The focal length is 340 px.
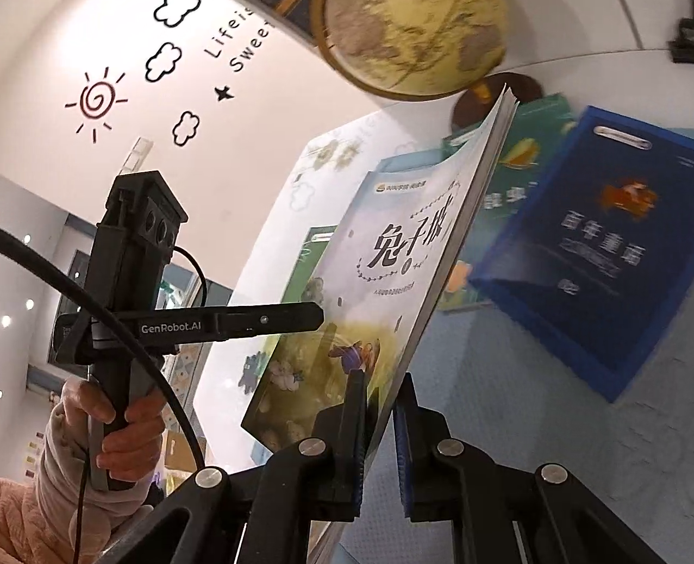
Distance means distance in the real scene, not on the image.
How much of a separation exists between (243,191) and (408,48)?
4.816 feet

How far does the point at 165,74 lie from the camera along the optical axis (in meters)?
1.25

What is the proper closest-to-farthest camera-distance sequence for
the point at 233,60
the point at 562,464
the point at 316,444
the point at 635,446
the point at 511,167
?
1. the point at 316,444
2. the point at 635,446
3. the point at 562,464
4. the point at 511,167
5. the point at 233,60

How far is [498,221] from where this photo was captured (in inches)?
10.89

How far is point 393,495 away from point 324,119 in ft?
6.04

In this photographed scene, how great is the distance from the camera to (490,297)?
253mm

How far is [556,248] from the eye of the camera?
0.724 feet

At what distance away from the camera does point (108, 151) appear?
1.18 meters

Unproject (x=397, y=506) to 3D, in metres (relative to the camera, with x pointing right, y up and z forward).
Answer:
(0.040, -0.193, 0.240)

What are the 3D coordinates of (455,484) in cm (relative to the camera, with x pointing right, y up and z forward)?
(2.5, -4.7, 6.5)

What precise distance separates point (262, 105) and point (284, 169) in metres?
0.38

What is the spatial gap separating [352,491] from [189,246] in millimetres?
1641

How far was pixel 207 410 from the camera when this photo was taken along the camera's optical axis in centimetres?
67.3

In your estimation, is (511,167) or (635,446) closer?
(635,446)

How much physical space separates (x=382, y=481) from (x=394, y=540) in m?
0.06

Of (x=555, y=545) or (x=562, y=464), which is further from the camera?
(x=562, y=464)

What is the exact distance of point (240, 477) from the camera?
70mm

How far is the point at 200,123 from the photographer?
140.6cm

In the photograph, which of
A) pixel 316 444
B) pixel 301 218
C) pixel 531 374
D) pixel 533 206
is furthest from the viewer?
pixel 301 218

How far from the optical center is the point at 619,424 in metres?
0.14

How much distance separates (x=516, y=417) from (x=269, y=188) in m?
1.62

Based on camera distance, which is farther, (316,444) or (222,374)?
(222,374)

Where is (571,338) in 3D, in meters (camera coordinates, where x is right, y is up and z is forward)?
(0.151, -0.037, 0.188)
